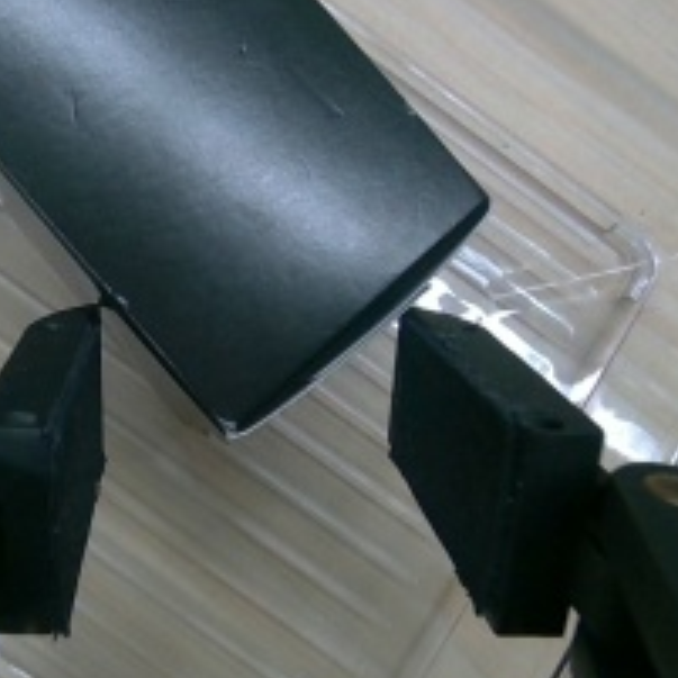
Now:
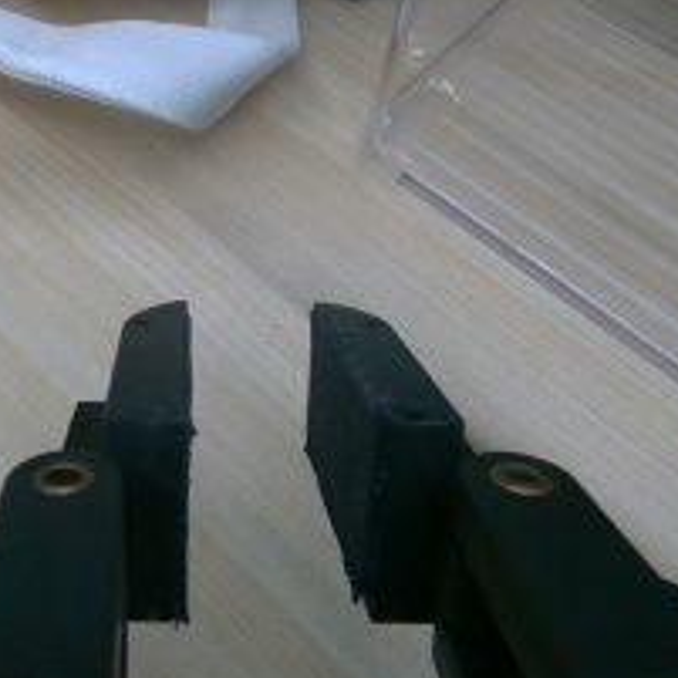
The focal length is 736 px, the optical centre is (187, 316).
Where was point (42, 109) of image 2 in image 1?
out of view
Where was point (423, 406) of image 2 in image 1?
on the gripper
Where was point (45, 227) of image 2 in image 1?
out of view
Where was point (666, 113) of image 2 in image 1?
out of view
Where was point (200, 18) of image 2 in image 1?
out of view
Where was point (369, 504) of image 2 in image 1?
on the gripper
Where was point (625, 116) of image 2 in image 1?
out of view
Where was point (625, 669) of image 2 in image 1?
on the gripper
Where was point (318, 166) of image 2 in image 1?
out of view
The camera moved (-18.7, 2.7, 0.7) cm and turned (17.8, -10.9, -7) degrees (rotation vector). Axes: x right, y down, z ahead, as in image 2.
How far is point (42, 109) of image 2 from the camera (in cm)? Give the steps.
In image 1: out of view, so can't triangulate
Depth by eye: about 18.0 cm
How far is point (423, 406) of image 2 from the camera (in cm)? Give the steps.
In image 1: it moves with the camera, so can't triangulate
Depth by eye: about 7.7 cm
